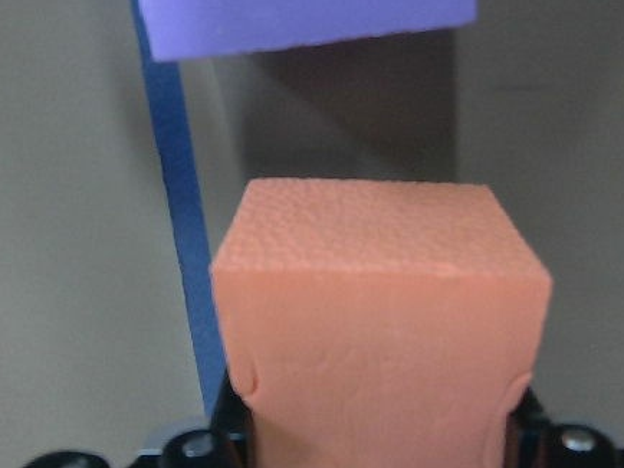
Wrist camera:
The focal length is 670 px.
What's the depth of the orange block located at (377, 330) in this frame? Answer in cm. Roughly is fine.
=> around 12 centimeters
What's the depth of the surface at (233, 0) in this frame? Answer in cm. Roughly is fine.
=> around 10 centimeters
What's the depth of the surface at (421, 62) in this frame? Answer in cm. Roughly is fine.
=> around 18 centimeters
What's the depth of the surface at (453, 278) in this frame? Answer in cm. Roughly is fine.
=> around 11 centimeters
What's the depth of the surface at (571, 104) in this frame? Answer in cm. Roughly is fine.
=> around 18 centimeters
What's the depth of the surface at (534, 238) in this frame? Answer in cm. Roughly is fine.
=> around 20 centimeters
